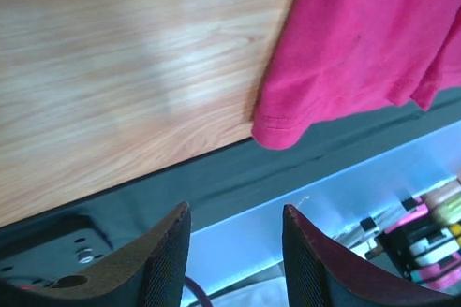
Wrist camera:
Question: From the tips of the fingers, how far is it to the cloth at column 401, row 18?
A) 4.4 inches
B) 20.1 inches
C) 9.4 inches
D) 2.1 inches
Answer: A

